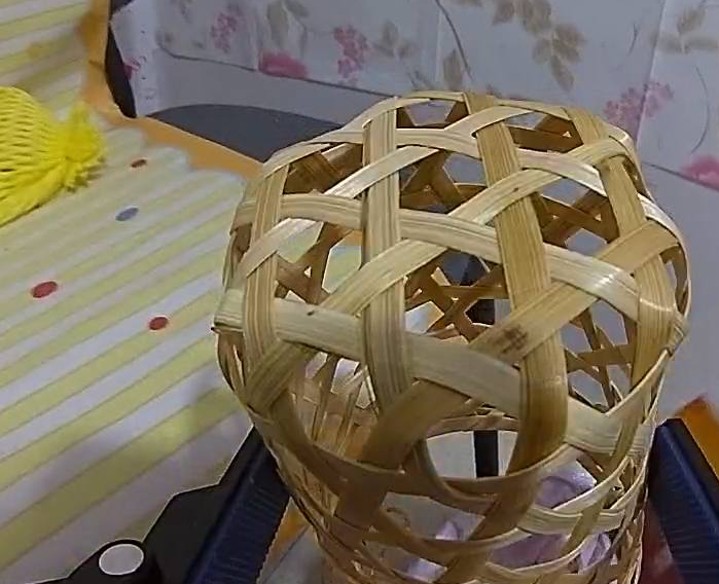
### the camera and the spot at pixel (494,240) more than 5 cm apart? Yes or no?
yes

### Which sits closer to the camera, the spot at pixel (387,427) or the spot at pixel (112,479), in this frame?
the spot at pixel (387,427)

### The spot at pixel (88,323) closer than 20 cm to the lens? Yes or no?
no

### Is the spot at pixel (73,507) out past 33 cm from the camera? Yes or no?
no

### Figure out whether the spot at pixel (657,226) or the spot at pixel (33,561) is nearer the camera.
the spot at pixel (657,226)

### Can you estimate how far the spot at pixel (387,427) is from the spot at pixel (657,226)?
approx. 4.7 cm

